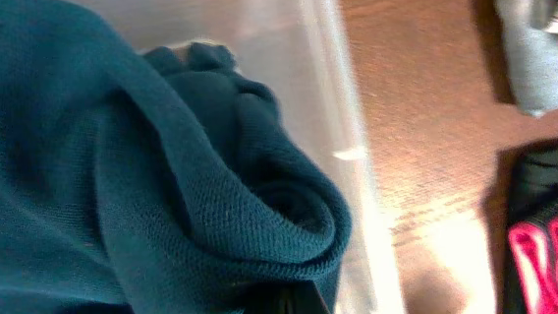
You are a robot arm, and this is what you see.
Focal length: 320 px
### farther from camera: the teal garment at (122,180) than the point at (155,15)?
no

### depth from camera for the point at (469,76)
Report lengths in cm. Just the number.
24

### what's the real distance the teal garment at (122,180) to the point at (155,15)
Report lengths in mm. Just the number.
149

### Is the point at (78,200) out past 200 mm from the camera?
no

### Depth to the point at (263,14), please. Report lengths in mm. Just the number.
212

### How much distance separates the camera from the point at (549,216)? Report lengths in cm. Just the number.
23

